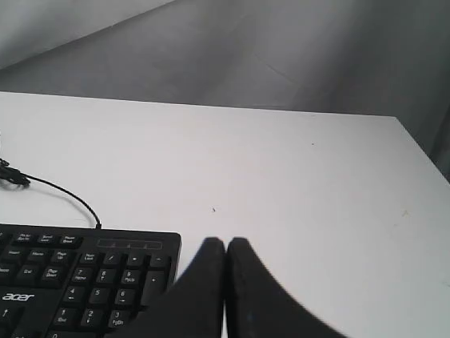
Where does the keyboard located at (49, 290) sit, left or right, with respect to the gripper?
Answer:
left
If the hand keeps moving straight where it points, how far until the fingertips are level with the keyboard?
Answer:
16.9 centimeters
